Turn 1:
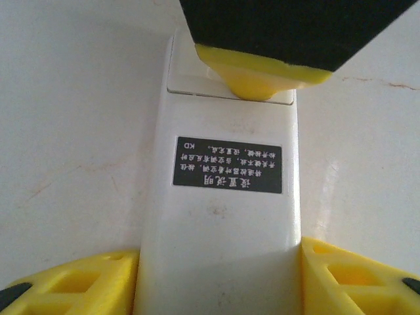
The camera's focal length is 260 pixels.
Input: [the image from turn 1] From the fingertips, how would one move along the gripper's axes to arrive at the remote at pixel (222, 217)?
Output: 0.2 cm right, 2.1 cm up and 0.6 cm back from the fingertips.
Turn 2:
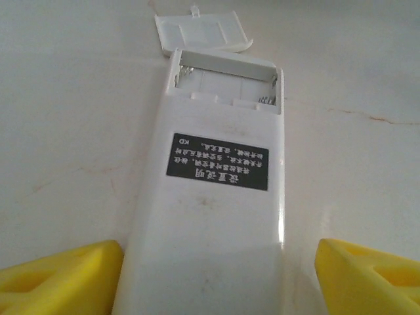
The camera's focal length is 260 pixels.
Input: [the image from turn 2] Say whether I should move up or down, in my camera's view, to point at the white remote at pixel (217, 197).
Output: I'd say up.
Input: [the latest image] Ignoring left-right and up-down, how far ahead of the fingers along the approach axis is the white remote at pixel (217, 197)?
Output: Approximately 0.6 cm.
